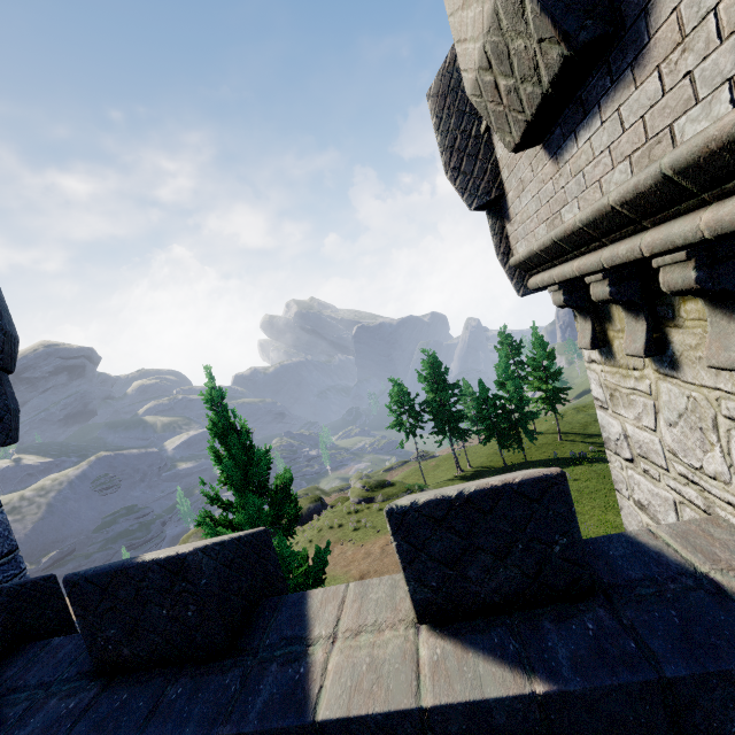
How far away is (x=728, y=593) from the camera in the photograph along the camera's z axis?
7.97 ft

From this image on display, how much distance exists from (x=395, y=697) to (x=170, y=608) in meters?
2.02

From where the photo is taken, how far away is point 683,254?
2.24 m

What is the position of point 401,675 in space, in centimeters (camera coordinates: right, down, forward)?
(23, 210, 251)

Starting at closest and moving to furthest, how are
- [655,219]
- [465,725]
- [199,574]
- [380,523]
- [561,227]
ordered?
[465,725]
[655,219]
[199,574]
[561,227]
[380,523]

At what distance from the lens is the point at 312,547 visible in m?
34.8

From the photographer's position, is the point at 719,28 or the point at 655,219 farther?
the point at 655,219

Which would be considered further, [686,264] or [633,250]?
[633,250]

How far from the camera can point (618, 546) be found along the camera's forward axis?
310 cm

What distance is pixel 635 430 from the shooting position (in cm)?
409

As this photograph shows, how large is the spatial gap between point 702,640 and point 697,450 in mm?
1591

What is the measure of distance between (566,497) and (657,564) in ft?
3.24

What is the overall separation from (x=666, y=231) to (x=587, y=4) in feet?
4.56

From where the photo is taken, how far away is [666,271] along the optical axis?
2.47 m

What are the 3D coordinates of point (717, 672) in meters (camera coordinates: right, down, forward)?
(1.92, 1.67, 2.02)

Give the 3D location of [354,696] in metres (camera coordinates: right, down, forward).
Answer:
(-0.09, 2.20, 2.46)

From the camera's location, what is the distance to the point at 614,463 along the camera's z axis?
4.84 metres

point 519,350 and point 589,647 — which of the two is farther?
point 519,350

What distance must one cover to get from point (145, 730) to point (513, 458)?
4125 centimetres

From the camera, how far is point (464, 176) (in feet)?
16.6

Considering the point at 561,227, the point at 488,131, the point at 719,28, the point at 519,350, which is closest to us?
the point at 719,28

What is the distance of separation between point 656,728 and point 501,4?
449 centimetres

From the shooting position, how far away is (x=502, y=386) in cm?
3519
